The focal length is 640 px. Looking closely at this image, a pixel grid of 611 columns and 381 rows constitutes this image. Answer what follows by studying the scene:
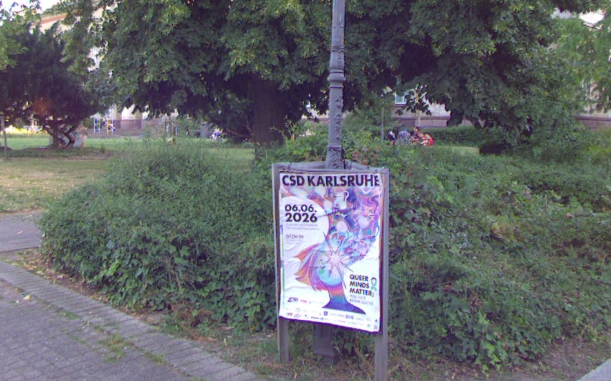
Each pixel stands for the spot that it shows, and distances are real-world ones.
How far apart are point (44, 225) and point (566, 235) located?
15.6 ft

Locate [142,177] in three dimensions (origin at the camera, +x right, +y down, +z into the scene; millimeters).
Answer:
(-1542, -110, 5926)

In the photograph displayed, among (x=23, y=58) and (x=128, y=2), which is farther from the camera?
(x=23, y=58)

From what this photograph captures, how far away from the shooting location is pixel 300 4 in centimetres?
1095

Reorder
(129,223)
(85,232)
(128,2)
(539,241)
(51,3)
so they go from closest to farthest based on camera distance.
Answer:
1. (129,223)
2. (85,232)
3. (539,241)
4. (128,2)
5. (51,3)

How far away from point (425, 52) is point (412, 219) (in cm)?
842

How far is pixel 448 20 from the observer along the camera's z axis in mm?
10262

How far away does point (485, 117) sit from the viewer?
1297 cm

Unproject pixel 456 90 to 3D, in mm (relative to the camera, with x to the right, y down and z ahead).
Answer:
(2557, -1671, 11355)

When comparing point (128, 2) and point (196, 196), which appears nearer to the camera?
point (196, 196)

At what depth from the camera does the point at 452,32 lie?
1018 centimetres

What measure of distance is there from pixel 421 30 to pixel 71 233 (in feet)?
26.7

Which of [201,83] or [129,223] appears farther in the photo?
[201,83]

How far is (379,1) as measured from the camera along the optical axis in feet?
37.8

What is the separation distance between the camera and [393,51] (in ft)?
39.0

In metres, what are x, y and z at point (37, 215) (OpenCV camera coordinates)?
(-2.73, 0.26, 6.26)

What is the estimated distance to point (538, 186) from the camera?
9036mm

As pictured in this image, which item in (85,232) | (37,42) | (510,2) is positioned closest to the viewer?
(85,232)

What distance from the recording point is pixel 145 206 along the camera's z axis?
5244 mm

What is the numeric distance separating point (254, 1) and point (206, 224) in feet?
21.5

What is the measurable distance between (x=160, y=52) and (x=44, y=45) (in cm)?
1251

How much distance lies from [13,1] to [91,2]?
7.93 ft

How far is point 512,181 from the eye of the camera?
27.1 feet
